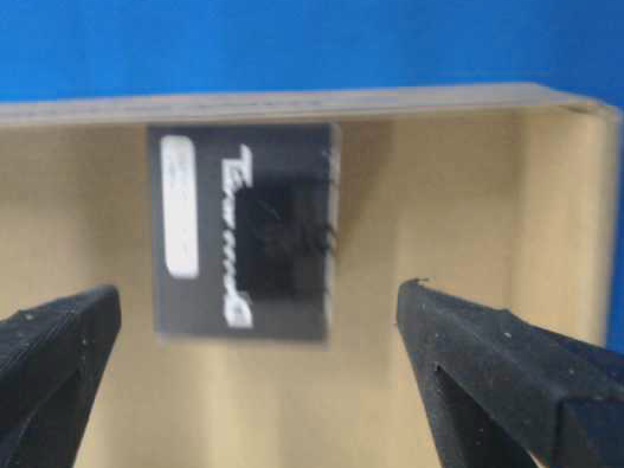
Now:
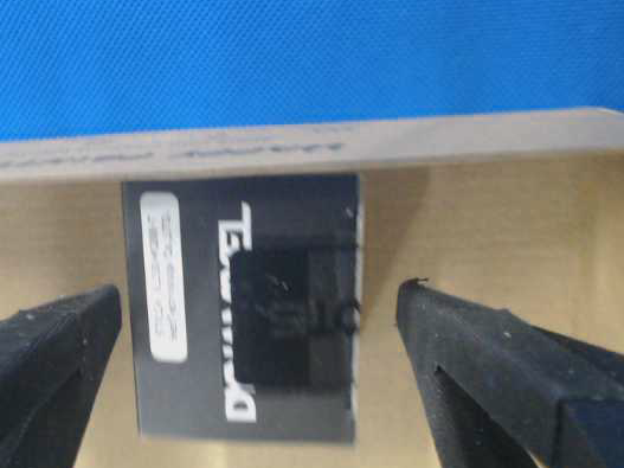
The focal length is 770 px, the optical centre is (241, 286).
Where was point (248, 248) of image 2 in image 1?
[248, 182]
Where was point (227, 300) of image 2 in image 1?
[228, 223]
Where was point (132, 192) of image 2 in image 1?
[153, 136]
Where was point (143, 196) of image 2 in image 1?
[163, 139]
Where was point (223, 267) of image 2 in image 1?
[224, 195]
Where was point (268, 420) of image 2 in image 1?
[259, 322]
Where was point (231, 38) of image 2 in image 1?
[231, 19]
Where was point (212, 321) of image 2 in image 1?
[216, 240]
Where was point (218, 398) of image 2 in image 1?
[219, 303]
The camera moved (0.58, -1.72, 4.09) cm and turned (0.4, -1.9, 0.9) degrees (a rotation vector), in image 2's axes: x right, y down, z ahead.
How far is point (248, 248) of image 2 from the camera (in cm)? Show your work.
Same point in image 1: (248, 182)
Lens distortion: small
Corrected for the turn = (248, 182) rotated by (-0.4, 1.9, -0.9) degrees = (272, 187)
Disparity in y = 187 - 248 = -61 px
Pixels from centre = 187 - 286 = -99 px
Depth = (focal length · move down - pixels from centre · move ahead) / disparity = (770 · (-1.72) - (-99) · 4.09) / (-61) = (-1324.4 - (-404.91)) / (-61) = -919.49 / (-61) = 15.1 cm
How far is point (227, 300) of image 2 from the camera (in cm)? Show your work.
Same point in image 1: (228, 223)
Lens distortion: small
Corrected for the turn = (228, 223) rotated by (-0.4, 1.9, -0.9) degrees = (253, 228)
Disparity in y = 228 - 300 = -72 px
Pixels from centre = 228 - 286 = -58 px
Depth = (focal length · move down - pixels from centre · move ahead) / disparity = (770 · (-1.72) - (-58) · 4.09) / (-72) = (-1324.4 - (-237.22)) / (-72) = -1087.18 / (-72) = 15.1 cm
